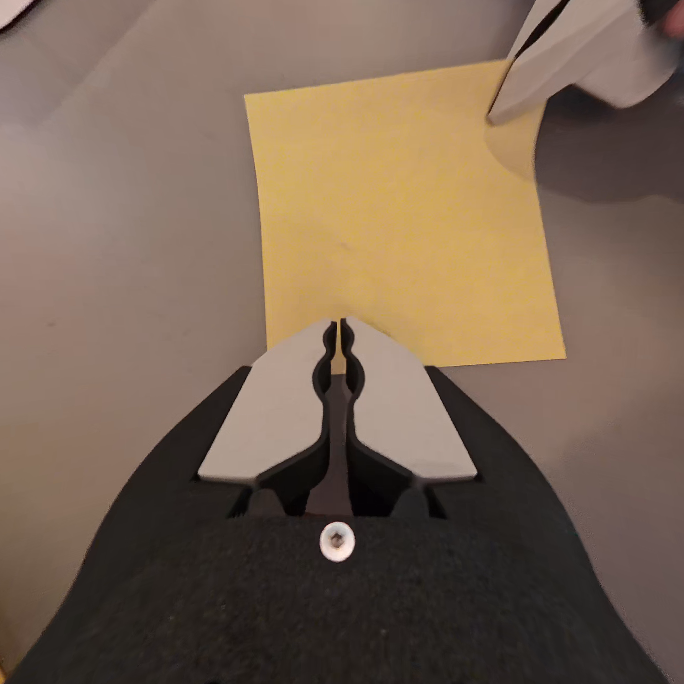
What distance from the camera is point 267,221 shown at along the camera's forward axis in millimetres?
165

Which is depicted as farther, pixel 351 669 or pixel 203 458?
pixel 203 458

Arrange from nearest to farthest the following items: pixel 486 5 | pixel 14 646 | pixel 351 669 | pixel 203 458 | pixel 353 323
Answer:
pixel 351 669, pixel 203 458, pixel 353 323, pixel 14 646, pixel 486 5

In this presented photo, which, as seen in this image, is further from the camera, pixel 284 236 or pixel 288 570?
pixel 284 236

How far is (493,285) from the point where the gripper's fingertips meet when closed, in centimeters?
8.5

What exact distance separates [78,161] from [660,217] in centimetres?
33.3

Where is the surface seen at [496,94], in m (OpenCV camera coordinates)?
(0.087, -0.140, 0.162)

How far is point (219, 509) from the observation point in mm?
57

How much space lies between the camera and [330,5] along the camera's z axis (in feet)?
0.59

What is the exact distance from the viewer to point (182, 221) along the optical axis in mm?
168

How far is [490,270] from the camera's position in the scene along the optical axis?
0.15 m

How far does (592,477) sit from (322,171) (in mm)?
213

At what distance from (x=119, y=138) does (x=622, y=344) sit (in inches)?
12.11

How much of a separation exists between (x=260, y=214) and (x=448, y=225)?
10.7cm

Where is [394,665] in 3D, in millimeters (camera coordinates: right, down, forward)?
(7, 42, 37)

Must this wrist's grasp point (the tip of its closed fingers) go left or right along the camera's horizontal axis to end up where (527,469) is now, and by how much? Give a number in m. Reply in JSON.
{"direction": "right", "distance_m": 0.043}

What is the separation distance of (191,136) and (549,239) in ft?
0.71

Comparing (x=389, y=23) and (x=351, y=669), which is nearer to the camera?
(x=351, y=669)

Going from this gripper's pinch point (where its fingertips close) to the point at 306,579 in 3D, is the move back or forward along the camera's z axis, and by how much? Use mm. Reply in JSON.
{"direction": "back", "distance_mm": 98}

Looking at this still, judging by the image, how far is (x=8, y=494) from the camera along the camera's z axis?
0.508 feet

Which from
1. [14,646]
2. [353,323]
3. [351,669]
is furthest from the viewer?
[14,646]

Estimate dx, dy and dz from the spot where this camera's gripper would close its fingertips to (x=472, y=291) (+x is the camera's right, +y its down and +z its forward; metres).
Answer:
(0.071, -0.017, 0.010)

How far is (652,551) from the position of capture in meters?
0.13

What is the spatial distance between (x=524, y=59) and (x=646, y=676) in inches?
7.80

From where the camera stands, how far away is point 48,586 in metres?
0.15

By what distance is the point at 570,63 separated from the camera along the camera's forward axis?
11.9 centimetres

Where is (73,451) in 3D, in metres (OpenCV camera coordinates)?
(-0.146, 0.060, 0.156)
